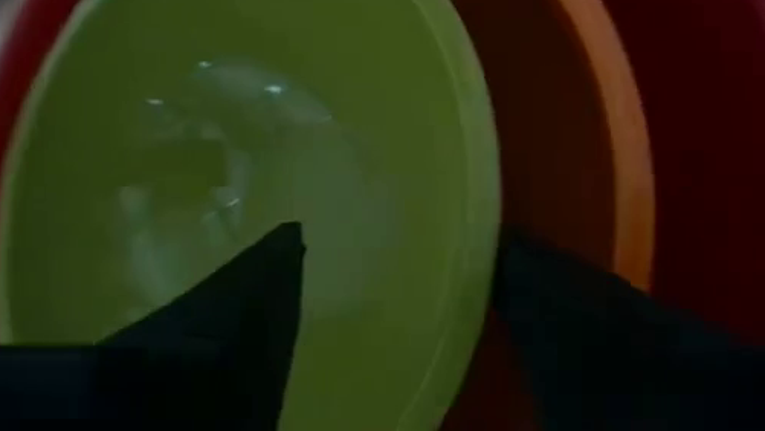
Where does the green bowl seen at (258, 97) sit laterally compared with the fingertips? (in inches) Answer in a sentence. Measured sideways from the fingers, the position of the green bowl seen at (258, 97) is 2.0 in to the left.
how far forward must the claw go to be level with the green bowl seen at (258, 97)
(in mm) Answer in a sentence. For the fingertips to be even with the green bowl seen at (258, 97), the arm must advance 91 mm.
